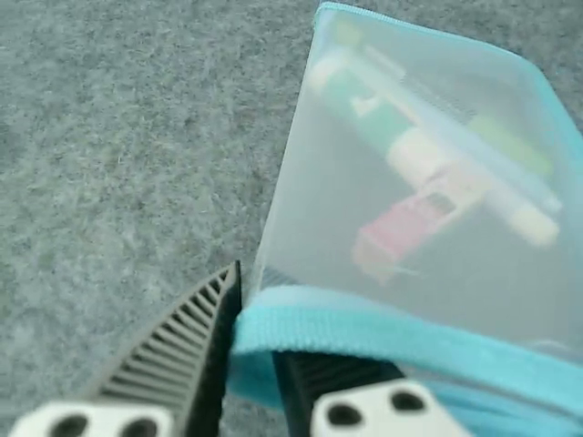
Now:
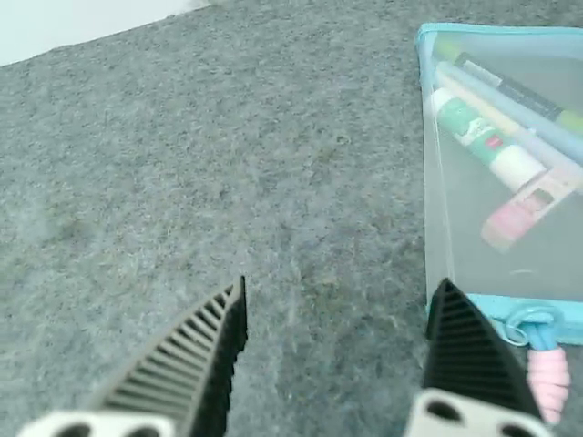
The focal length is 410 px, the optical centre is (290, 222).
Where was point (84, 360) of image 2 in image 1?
[6, 302]
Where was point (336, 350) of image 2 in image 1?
hidden
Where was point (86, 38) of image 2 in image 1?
out of view
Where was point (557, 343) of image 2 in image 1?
moved
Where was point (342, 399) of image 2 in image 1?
hidden
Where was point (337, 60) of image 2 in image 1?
out of view
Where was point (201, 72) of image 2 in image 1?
out of view
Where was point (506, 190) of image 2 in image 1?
moved
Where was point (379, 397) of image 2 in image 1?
hidden
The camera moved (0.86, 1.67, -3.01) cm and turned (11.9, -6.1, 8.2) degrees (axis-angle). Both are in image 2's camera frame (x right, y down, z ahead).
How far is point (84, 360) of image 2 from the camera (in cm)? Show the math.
Same point in image 1: (6, 302)
Lens distortion: small
With the camera's turn undone = (6, 302) rotated by (-11.9, 6.1, -8.2) degrees = (69, 425)
Shift in y = 425 - 360 = 65 px
Pixels from centre = 425 - 222 = 203 px
Depth = (focal length * move down - pixels from centre * move ahead) / shift = (410 * 1.67 - 203 * (-3.01)) / 65 = (684.7 - (-611.03)) / 65 = 1295.73 / 65 = 19.9 cm
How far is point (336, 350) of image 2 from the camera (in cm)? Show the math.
Same point in image 1: hidden, so can't triangulate
Estimated depth: about 19.0 cm
